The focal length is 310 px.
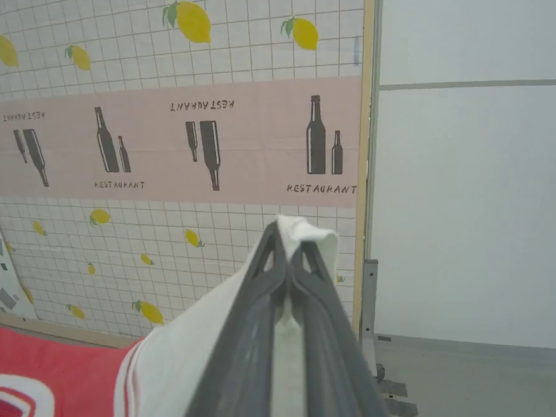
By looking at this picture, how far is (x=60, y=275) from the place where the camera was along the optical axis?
112.0 centimetres

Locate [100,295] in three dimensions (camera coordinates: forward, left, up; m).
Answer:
(1.103, 0.627, -0.309)

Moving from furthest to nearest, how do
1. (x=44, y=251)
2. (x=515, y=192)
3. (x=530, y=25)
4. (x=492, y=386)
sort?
(x=44, y=251), (x=492, y=386), (x=515, y=192), (x=530, y=25)

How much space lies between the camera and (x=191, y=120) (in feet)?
2.61

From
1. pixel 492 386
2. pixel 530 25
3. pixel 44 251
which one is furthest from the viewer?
pixel 44 251

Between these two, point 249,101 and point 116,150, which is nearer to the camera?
point 249,101

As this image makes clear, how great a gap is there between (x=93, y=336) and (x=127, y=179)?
70.9cm

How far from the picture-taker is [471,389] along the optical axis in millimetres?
946

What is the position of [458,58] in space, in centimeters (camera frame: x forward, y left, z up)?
(75.6, -44.7, 37.0)

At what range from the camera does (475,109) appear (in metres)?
0.79

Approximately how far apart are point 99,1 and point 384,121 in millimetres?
784

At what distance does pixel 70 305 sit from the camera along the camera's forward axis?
1.17 m

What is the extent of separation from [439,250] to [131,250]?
3.109ft

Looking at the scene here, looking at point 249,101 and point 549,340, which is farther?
point 549,340

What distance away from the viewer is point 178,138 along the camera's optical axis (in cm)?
82.0

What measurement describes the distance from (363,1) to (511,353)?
1.13 meters

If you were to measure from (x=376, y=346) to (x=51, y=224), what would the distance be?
1.20 metres

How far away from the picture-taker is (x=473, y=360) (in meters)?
1.03

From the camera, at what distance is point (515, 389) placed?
0.93m

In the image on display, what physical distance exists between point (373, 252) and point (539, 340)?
0.59 m

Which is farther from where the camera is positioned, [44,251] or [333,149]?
[44,251]

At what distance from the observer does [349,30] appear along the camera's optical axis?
0.65 m

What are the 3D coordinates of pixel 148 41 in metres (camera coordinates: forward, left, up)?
(0.747, 0.315, 0.409)
